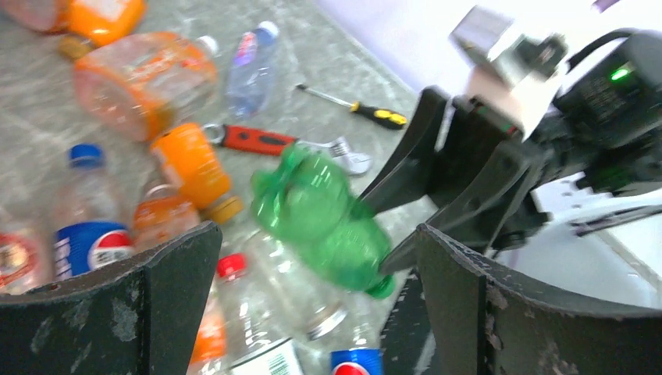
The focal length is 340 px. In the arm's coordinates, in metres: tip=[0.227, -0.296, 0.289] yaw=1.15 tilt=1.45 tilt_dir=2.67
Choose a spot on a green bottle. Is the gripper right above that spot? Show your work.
Green bottle: pixel (307, 208)
Where the gripper would land: (222, 321)
Error right in the image ≈ 0.009 m
Error up in the image ≈ 0.030 m
Image right, in the arm's axes = (cos(yaw), sin(yaw)) = (cos(1.15), sin(1.15)) = (0.408, 0.913)
Image up, in the arm's axes = (-sin(yaw), cos(yaw)) = (-0.913, 0.408)
Move = error right · image right + error up · image up = 0.009 · (0.408, 0.913) + 0.030 · (-0.913, 0.408) = (-0.024, 0.020) m
Goal = tip + move = (0.227, -0.296) + (-0.024, 0.020) = (0.203, -0.276) m
Distance to move = √((-0.024)² + 0.020²) = 0.031 m
Lined up (within 0.02 m)? 0.031 ≥ 0.02, so no
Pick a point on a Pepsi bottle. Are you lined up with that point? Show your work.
Pepsi bottle: pixel (90, 214)
Where the gripper would land: (222, 321)
Error right in the image ≈ -0.140 m
Error up in the image ≈ 0.079 m
Image right, in the arm's axes = (cos(yaw), sin(yaw)) = (cos(1.15), sin(1.15)) = (0.408, 0.913)
Image up, in the arm's axes = (-sin(yaw), cos(yaw)) = (-0.913, 0.408)
Move = error right · image right + error up · image up = -0.140 · (0.408, 0.913) + 0.079 · (-0.913, 0.408) = (-0.129, -0.096) m
Goal = tip + move = (0.227, -0.296) + (-0.129, -0.096) = (0.098, -0.392) m
Distance to move = √((-0.129)² + (-0.096)²) = 0.161 m
Lined up (within 0.02 m)? 0.161 ≥ 0.02, so no
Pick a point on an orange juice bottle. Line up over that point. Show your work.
Orange juice bottle: pixel (145, 78)
Where the gripper would land: (222, 321)
Error right in the image ≈ -0.142 m
Error up in the image ≈ 0.255 m
Image right, in the arm's axes = (cos(yaw), sin(yaw)) = (cos(1.15), sin(1.15)) = (0.408, 0.913)
Image up, in the arm's axes = (-sin(yaw), cos(yaw)) = (-0.913, 0.408)
Move = error right · image right + error up · image up = -0.142 · (0.408, 0.913) + 0.255 · (-0.913, 0.408) = (-0.291, -0.026) m
Goal = tip + move = (0.227, -0.296) + (-0.291, -0.026) = (-0.064, -0.322) m
Distance to move = √((-0.291)² + (-0.026)²) = 0.292 m
Lined up already (within 0.02 m)? 0.292 ≥ 0.02, so no
